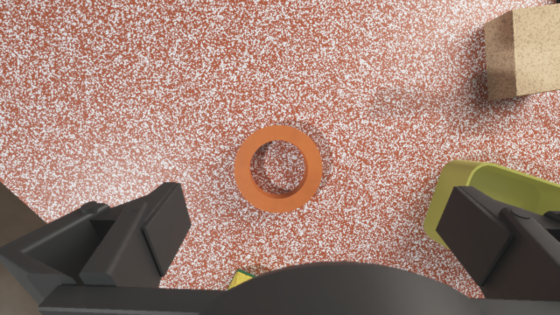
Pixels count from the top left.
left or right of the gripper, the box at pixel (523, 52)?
right
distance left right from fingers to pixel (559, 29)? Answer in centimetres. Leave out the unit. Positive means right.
33.2
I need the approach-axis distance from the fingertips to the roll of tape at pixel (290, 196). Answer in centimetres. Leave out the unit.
15.9
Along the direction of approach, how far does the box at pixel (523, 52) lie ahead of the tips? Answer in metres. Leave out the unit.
0.251
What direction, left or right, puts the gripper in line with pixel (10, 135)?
left
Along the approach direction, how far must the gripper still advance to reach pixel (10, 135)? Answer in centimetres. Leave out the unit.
17.5
